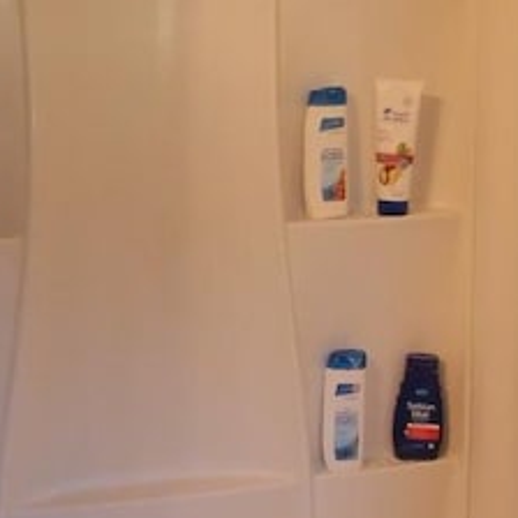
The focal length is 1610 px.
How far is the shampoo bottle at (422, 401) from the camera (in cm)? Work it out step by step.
Endpoints: (419, 352), (419, 464)
Actual span: about 19.5 cm
Apparent span = 464 - 352 = 112 px
Depth = focal length * actual span / apparent span = 1610 * 19.5 / 112 = 280.3 cm
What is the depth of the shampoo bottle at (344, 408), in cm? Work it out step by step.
Endpoints: (346, 348), (340, 467)
Actual span: about 20.6 cm
Apparent span = sqrt((346 - 340)^2 + (467 - 348)^2) = 119 px
Depth = focal length * actual span / apparent span = 1610 * 20.6 / 119 = 278.7 cm
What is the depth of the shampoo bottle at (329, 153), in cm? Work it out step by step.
Endpoints: (326, 86), (326, 220)
Actual span: about 22.3 cm
Apparent span = 220 - 86 = 134 px
Depth = focal length * actual span / apparent span = 1610 * 22.3 / 134 = 267.9 cm
